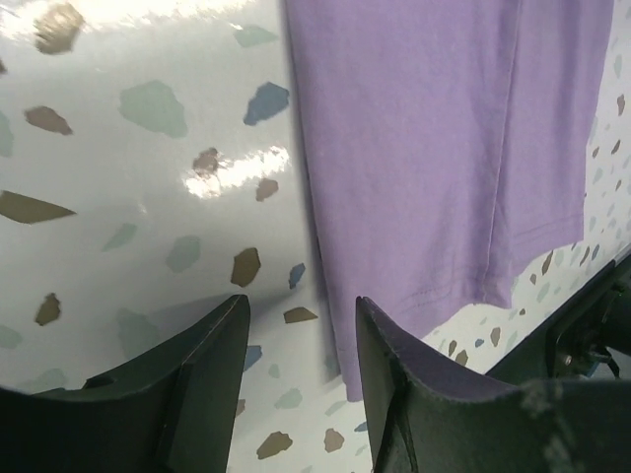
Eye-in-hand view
<question>For the lavender cloth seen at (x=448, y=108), what's the left/right correction for the gripper? In inches, please.</question>
<answer>right: 2.8 inches</answer>
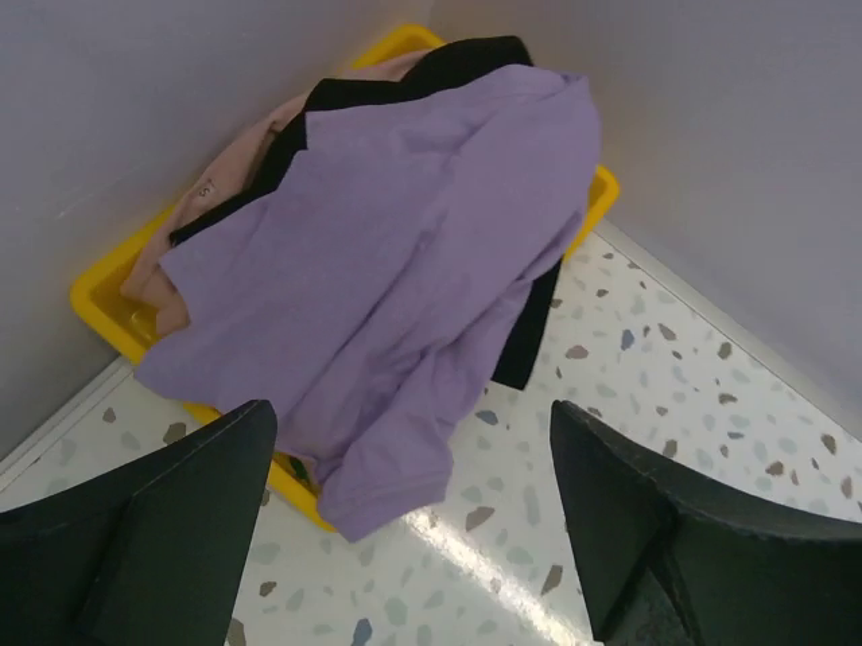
<question>For the lavender cloth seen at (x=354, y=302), what's the left/right correction for the gripper? In inches, please.</question>
<answer>left: 1.7 inches</answer>
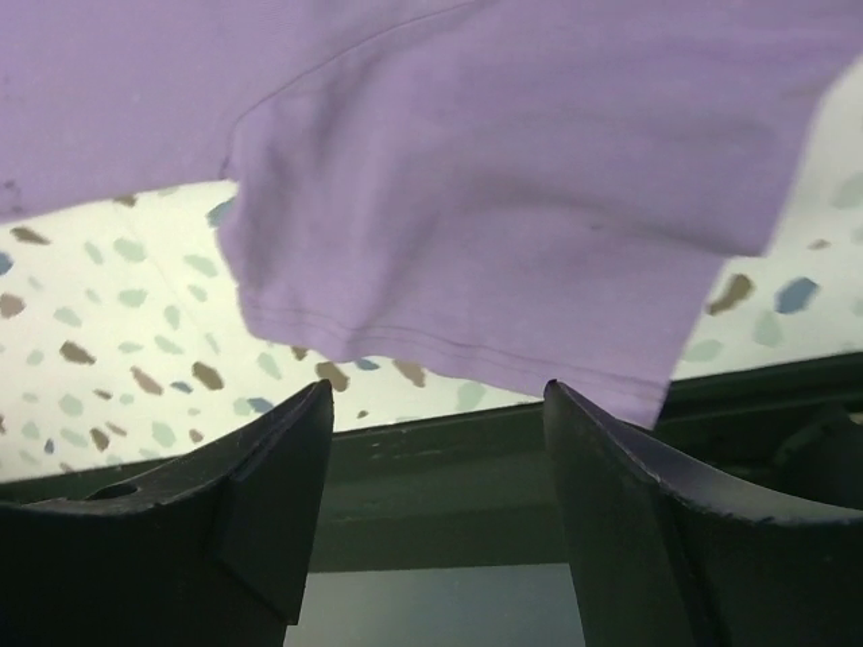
<question>For the lavender cloth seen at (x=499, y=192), what's the left/right correction for the gripper? In inches, please.</question>
<answer>right: 0.9 inches</answer>
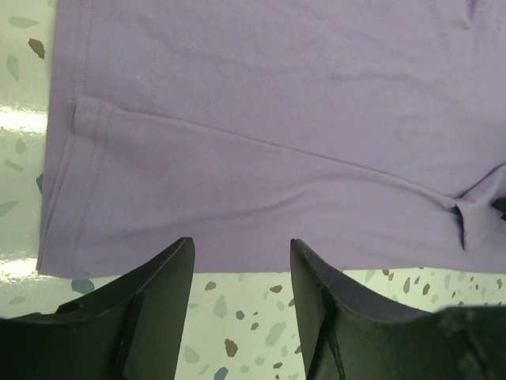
<question>For the lavender cloth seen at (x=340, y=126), what's the left/right correction for the gripper? In inches, please.</question>
<answer>right: 3.7 inches</answer>
